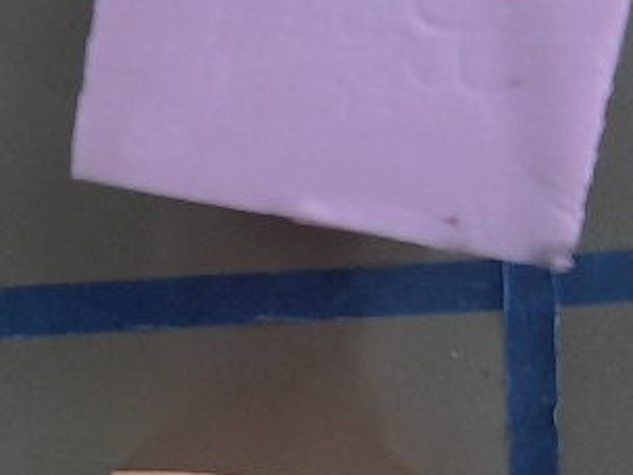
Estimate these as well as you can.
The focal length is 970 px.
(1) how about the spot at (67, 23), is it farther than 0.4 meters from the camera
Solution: No.
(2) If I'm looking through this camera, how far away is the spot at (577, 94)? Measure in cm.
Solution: The spot at (577, 94) sits about 11.6 centimeters away.
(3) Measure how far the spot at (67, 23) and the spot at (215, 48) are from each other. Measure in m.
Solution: 0.066 meters or so.
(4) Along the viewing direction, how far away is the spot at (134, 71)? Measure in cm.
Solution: Approximately 11.2 centimeters.
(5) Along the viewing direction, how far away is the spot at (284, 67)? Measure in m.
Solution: Maybe 0.113 meters.
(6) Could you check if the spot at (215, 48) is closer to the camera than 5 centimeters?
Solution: No.
